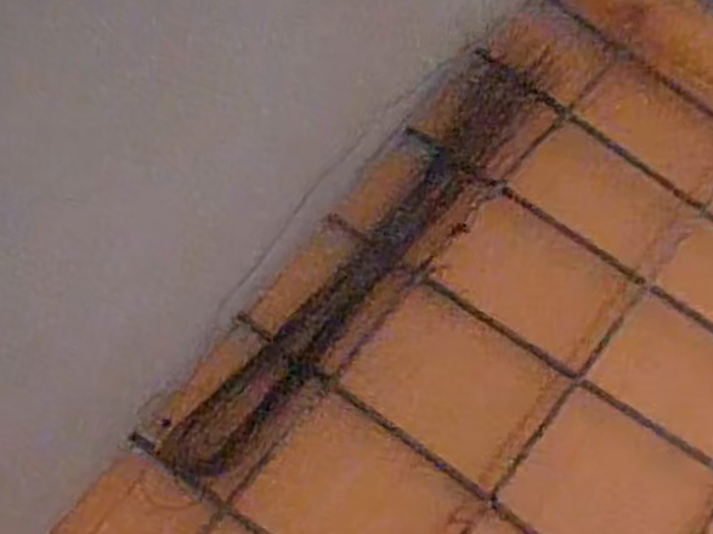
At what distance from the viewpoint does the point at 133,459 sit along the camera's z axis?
2.066 ft

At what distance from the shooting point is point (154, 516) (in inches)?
24.33

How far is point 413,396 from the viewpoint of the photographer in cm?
66.5

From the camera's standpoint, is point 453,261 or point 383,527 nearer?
point 383,527

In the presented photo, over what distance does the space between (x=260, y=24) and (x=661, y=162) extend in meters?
0.35

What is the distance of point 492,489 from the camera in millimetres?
640

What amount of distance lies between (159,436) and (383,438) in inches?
6.39

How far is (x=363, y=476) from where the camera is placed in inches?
25.28

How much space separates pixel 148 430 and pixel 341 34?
0.35 meters

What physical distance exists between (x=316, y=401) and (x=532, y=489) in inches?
6.61

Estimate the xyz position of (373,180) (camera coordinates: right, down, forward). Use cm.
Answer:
(1.4, -7.0, 71.7)

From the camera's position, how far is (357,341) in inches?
26.71

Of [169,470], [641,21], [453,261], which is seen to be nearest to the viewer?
[169,470]

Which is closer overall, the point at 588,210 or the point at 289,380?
the point at 289,380

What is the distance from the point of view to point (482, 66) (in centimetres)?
75.7

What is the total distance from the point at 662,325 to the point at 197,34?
42.1 cm

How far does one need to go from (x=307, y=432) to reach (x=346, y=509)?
0.06m

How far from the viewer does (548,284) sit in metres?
0.70

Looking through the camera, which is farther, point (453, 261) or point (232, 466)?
point (453, 261)

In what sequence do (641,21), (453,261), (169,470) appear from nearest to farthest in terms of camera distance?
(169,470), (453,261), (641,21)

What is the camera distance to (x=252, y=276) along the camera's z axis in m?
0.68

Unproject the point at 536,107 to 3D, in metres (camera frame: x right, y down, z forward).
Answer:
(0.150, -0.134, 0.754)

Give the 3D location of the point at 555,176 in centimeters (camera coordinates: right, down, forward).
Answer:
(16.4, -7.4, 74.0)
